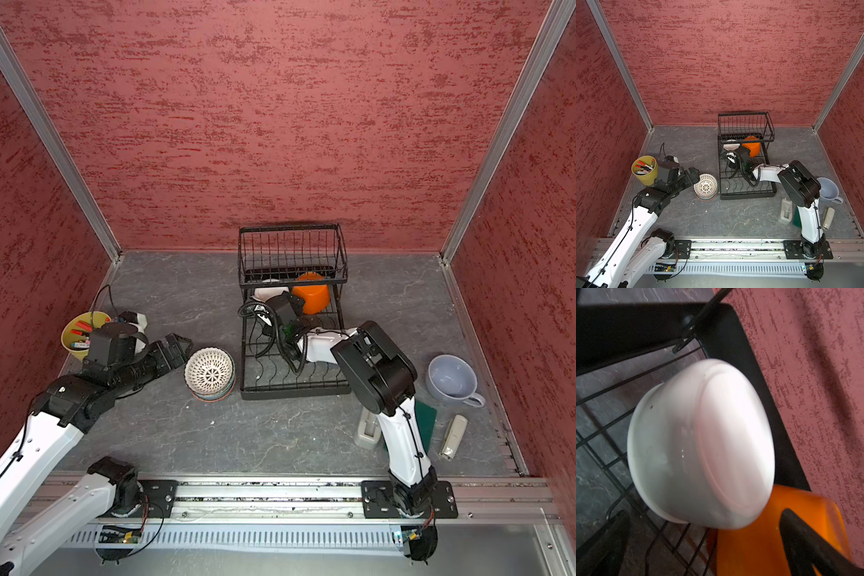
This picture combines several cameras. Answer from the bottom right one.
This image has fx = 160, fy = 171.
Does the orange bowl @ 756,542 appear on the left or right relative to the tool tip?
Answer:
Right, judging by the image.
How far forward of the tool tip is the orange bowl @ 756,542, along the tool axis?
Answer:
I'd say 0.008 metres.
